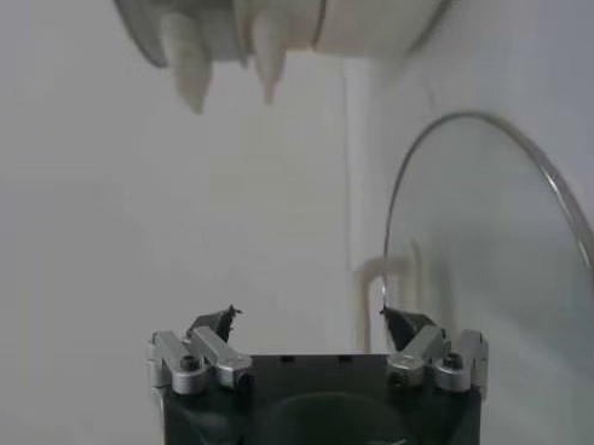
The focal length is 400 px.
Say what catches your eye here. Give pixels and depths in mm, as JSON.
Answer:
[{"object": "cover", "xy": [503, 278], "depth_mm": 226}]

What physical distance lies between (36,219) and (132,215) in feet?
0.427

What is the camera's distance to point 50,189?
21.18 inches

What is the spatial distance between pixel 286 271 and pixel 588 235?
1.412ft

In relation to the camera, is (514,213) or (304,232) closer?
(514,213)

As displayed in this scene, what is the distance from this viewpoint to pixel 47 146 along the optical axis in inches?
21.10

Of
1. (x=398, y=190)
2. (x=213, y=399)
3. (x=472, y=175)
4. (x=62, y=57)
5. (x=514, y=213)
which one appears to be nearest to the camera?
(x=213, y=399)

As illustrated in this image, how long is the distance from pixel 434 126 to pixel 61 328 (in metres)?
0.543

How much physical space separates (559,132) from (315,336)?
0.453m

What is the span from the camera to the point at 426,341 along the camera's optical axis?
170 millimetres

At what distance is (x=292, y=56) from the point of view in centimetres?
55.9

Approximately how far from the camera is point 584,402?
17.0 centimetres

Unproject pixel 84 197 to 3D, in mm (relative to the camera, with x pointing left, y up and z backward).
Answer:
(295, 34, -542)

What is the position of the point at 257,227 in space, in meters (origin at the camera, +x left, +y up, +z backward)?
(0.057, -0.008, -0.566)

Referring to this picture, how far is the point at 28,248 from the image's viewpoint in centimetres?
53.8

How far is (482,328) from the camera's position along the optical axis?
0.249 metres

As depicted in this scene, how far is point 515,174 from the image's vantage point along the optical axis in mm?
212

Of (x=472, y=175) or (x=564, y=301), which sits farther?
(x=472, y=175)
